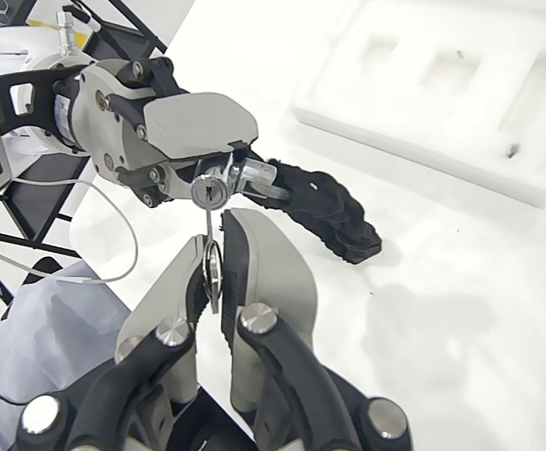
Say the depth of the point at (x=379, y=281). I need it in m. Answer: 0.419
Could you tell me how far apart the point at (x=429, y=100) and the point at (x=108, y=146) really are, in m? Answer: 0.367
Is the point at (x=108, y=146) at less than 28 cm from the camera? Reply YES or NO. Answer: YES
